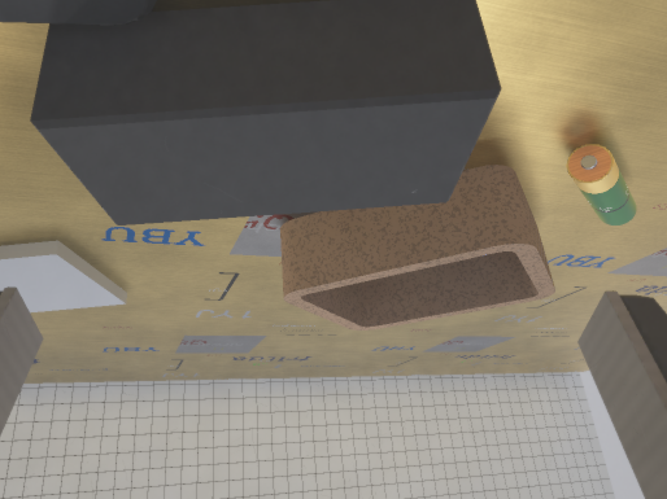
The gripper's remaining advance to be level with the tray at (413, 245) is 0.077m.
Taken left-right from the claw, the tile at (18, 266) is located 0.125m to the left.
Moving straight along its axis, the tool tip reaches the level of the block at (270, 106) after 0.033m.
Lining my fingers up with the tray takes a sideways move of 0.037m to the right.
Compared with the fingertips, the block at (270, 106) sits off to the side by 0.008m to the left.
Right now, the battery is 0.131m from the gripper tips.
